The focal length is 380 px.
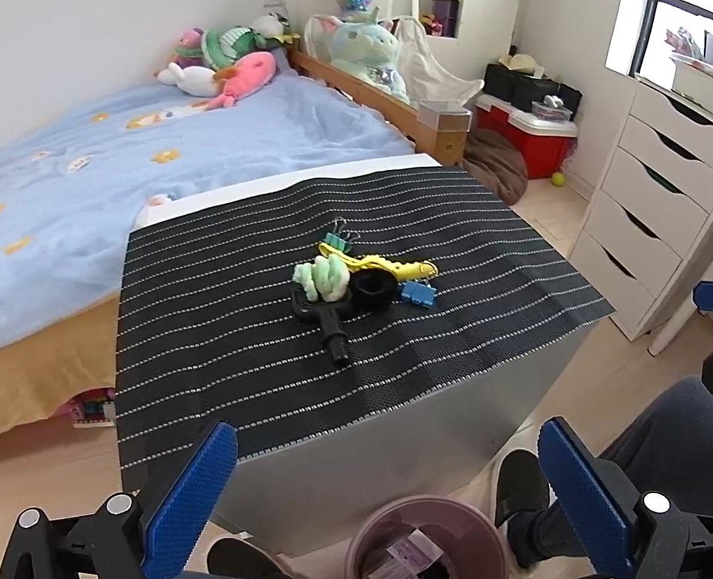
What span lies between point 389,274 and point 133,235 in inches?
11.78

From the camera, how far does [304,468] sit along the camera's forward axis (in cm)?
24.6

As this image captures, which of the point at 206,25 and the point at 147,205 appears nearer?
the point at 147,205

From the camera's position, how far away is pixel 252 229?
0.371 meters

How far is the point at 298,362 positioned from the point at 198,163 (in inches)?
21.99

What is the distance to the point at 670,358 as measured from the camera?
854mm

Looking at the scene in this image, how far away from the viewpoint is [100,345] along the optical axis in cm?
50.4

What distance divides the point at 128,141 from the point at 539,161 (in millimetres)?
1579

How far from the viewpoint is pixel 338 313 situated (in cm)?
28.0

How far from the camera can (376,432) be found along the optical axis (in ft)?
0.810

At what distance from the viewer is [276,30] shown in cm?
113.3

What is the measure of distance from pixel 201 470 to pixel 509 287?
29.5cm

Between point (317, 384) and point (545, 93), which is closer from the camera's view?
point (317, 384)

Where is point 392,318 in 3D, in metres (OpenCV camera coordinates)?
(0.027, 0.022, 0.283)

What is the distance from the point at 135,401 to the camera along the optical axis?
0.228m

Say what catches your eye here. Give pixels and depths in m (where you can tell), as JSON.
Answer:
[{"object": "blue bed", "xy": [49, 202]}, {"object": "striped mat", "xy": [237, 348], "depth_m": 0.263}, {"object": "pink waste bin", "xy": [481, 531], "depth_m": 0.408}, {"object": "green hair tie", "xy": [323, 278]}, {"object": "grey table", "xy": [414, 427], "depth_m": 0.273}]

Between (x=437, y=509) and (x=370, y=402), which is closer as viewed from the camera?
(x=370, y=402)

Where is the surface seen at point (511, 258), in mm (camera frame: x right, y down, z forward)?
(149, -32, 341)
